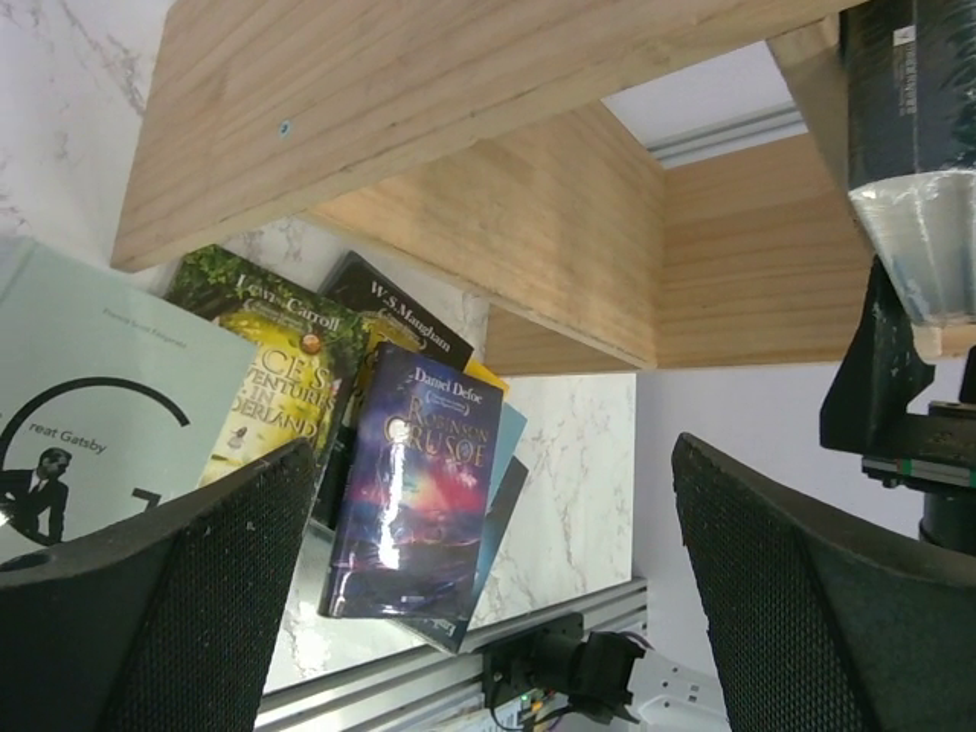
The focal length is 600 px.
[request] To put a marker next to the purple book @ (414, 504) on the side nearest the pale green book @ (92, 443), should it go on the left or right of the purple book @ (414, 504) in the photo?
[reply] Left
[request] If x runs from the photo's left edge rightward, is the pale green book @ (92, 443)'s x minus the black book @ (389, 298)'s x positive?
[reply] No
